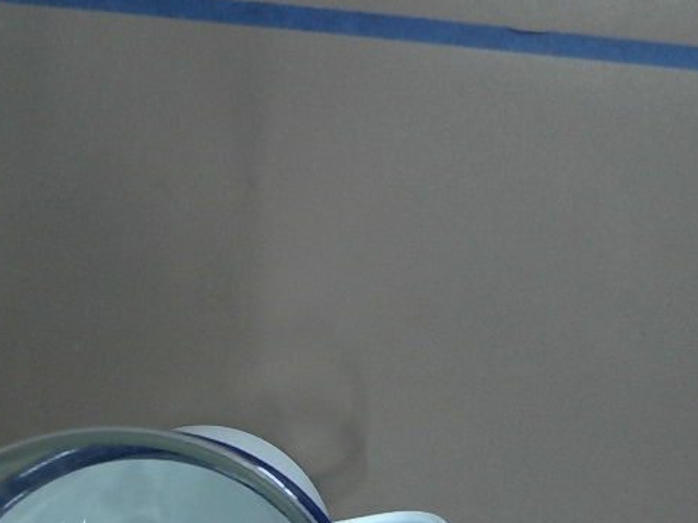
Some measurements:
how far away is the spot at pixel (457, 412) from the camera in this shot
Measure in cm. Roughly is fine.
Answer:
26 centimeters
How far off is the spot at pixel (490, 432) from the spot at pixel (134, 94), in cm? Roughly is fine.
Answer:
19 centimeters
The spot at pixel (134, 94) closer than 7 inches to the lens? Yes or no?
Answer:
no
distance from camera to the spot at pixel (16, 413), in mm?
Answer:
249 millimeters
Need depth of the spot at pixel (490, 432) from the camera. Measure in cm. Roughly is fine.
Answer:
26 centimeters
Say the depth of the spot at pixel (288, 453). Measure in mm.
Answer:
255 millimeters
